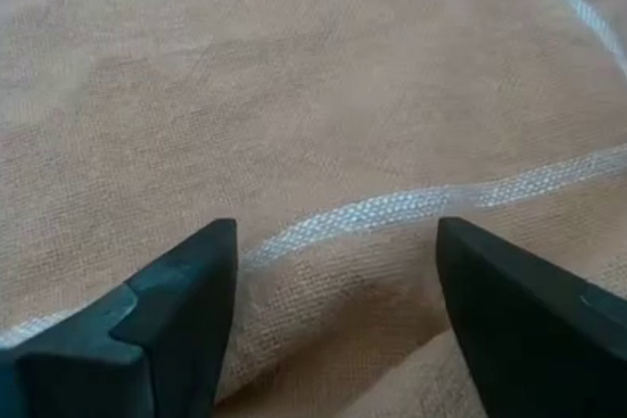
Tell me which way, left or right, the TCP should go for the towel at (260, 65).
The answer is left.

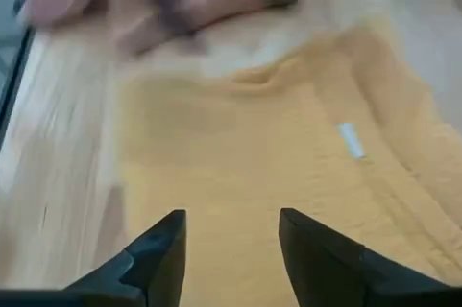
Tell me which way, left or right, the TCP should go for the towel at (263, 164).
The answer is right.

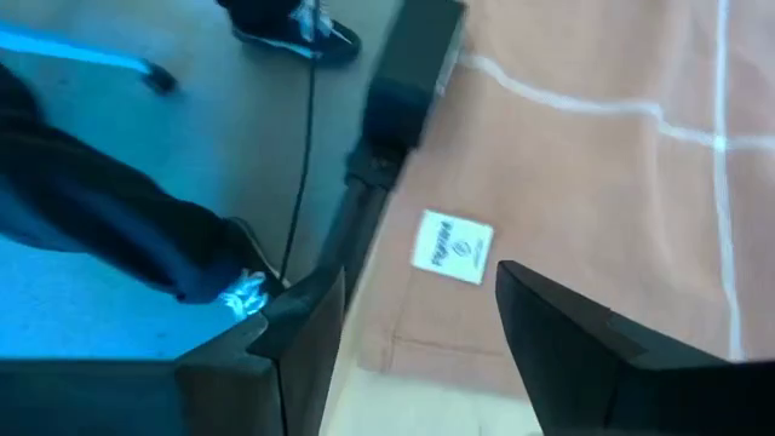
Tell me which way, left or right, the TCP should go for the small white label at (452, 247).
The answer is right.

